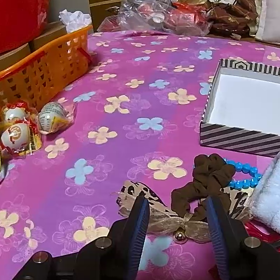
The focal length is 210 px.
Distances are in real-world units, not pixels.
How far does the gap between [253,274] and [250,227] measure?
0.420 feet

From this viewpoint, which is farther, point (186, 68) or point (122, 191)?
point (186, 68)

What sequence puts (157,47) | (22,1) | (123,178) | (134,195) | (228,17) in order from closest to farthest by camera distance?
(134,195) < (123,178) < (22,1) < (157,47) < (228,17)

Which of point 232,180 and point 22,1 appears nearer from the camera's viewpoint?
point 232,180

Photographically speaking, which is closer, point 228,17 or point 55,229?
point 55,229

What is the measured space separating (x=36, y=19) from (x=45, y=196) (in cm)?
36.1

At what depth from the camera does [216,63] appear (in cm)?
45.9

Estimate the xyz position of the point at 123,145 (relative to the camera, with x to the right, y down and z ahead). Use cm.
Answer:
(-2.2, 0.8, 28.9)

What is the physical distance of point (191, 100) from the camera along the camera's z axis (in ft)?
1.147

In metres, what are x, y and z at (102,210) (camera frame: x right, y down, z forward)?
(-0.041, 0.073, 0.216)

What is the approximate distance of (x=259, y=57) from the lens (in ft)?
1.585

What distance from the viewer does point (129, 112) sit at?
1.135 ft

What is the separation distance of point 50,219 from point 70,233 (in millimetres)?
34

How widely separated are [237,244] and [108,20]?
3.456 feet

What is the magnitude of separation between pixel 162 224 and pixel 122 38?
69.7 centimetres

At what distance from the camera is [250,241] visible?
0.068 m

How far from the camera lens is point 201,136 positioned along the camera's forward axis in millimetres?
254

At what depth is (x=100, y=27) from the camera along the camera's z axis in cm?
92.1

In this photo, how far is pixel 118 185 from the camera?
0.239 m

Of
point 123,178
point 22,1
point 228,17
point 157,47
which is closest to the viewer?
point 123,178

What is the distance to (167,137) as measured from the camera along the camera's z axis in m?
0.288

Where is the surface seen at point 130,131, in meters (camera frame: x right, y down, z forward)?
(-0.014, -0.012, 0.310)

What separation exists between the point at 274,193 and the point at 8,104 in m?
0.404
